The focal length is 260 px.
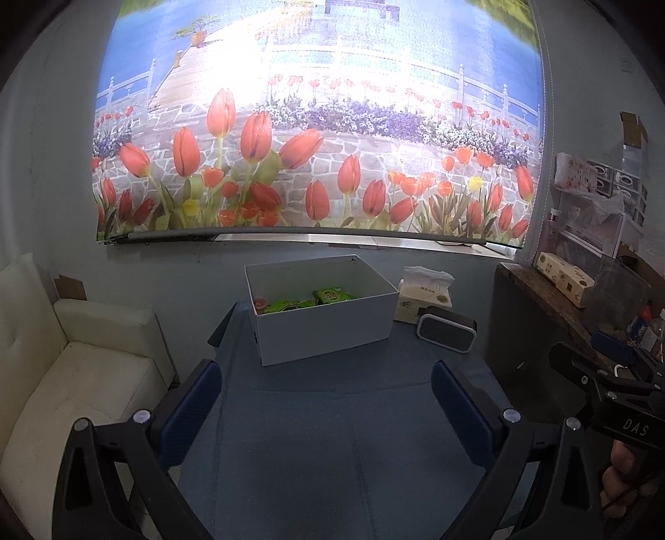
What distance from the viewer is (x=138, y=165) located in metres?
0.507

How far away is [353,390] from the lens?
425mm

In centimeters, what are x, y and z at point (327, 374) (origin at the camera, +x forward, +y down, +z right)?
(45.5, 16.2, -0.2)

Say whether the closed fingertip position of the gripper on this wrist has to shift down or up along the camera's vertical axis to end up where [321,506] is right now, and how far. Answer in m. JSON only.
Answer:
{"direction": "down", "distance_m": 0.244}

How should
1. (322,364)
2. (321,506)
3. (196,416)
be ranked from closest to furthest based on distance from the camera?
(196,416), (321,506), (322,364)

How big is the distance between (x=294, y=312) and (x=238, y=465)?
0.263 meters

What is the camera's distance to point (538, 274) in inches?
27.22

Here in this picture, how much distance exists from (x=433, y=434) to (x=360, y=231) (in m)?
0.506

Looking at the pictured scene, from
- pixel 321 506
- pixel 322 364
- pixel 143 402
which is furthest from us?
pixel 143 402

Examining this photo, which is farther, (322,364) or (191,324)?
(191,324)

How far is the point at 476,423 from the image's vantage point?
0.066 m

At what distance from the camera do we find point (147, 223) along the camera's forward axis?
574mm

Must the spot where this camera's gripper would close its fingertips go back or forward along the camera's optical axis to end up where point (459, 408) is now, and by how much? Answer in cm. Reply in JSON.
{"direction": "back", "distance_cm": 5.1}

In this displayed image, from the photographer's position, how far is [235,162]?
0.551 m

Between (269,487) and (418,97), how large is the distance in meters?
0.843

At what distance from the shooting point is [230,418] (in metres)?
0.345

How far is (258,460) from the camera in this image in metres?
0.288

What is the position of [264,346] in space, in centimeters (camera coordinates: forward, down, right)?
(43.6, 10.6, -11.4)

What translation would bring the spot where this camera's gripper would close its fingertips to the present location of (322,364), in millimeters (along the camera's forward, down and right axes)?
(347, 115, -12)

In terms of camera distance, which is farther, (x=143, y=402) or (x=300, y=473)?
(x=143, y=402)

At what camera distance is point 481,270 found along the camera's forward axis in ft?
2.552

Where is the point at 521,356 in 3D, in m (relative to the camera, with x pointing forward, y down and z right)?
(1.043, 0.372, 1.035)

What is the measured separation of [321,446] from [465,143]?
0.776m

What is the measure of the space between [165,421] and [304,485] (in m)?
0.298

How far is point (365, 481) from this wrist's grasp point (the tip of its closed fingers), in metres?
0.274

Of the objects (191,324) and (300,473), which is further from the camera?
(191,324)

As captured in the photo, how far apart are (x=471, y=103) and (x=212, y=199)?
760 millimetres
